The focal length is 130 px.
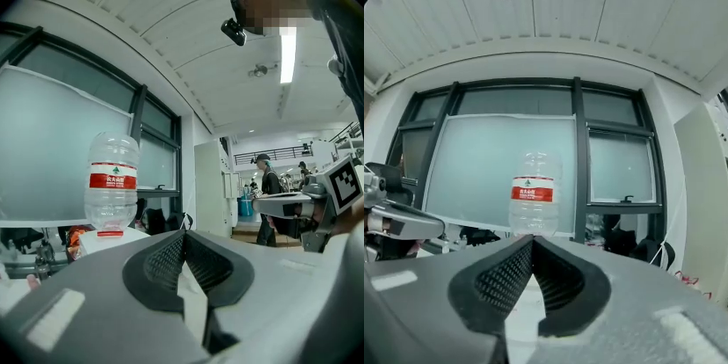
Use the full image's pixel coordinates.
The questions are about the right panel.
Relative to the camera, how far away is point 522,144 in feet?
4.12

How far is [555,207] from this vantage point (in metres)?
0.57

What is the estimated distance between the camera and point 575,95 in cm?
128.4

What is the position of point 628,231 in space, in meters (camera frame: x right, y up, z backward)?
(0.873, -0.531, -1.280)

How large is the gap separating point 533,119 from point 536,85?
0.56 metres

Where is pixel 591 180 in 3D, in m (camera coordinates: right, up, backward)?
(0.422, 0.009, -1.199)

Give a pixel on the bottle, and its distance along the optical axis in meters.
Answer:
[532,194], 0.527 meters

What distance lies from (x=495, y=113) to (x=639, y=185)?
1762 mm

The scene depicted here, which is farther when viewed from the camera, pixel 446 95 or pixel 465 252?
pixel 446 95

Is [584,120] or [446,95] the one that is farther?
[446,95]

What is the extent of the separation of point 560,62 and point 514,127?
912 mm

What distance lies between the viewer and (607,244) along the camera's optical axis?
1.25 meters

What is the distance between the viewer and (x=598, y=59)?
110.1 centimetres

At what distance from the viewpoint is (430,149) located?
3.724 feet

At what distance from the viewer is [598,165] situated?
1234 mm

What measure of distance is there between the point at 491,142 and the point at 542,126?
1.799 feet

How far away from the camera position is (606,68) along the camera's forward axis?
117.0 centimetres

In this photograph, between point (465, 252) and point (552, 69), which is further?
point (552, 69)
